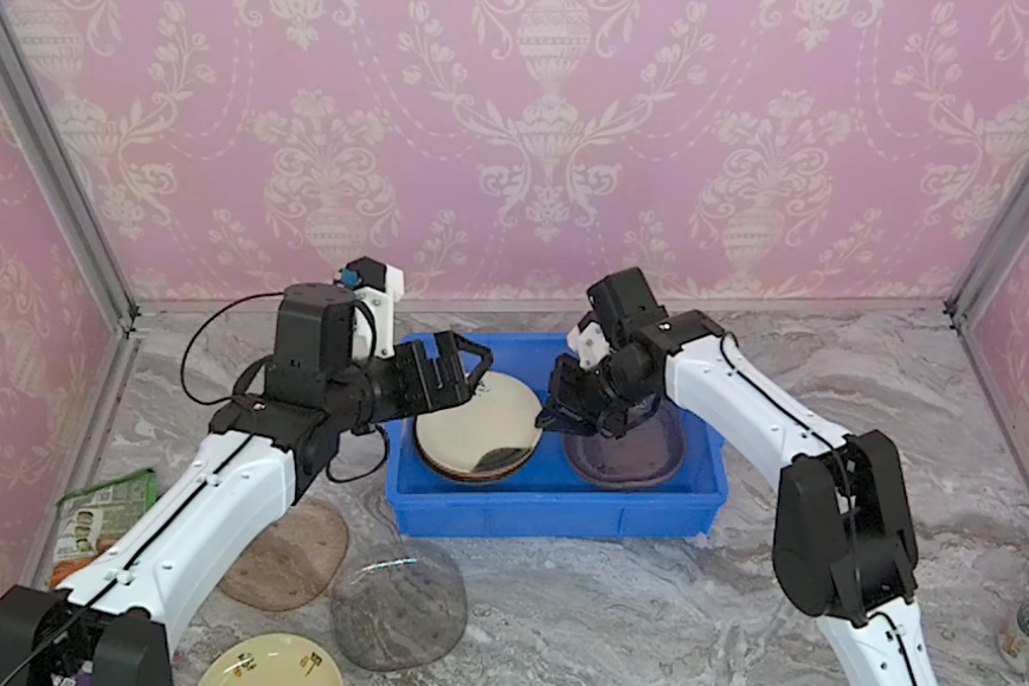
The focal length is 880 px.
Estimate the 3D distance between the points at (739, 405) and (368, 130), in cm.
58.3
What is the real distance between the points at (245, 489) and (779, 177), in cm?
81.3
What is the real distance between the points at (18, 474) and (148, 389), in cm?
18.9
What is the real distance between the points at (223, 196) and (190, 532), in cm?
70.4
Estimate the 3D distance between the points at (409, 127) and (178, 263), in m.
0.403
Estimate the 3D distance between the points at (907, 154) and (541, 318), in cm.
50.4
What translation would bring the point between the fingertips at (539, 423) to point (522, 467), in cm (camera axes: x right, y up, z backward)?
-2.0, -5.1, 1.9
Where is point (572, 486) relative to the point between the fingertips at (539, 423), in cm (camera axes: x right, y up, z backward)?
3.9, -7.4, 0.8
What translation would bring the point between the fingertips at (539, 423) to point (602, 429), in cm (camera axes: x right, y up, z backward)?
6.3, -0.3, 10.4
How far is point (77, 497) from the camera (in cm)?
103.4
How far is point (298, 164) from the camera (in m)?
1.096
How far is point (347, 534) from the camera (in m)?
0.993
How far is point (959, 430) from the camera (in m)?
1.105
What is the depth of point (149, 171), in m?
1.107
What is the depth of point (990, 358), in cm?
123.5
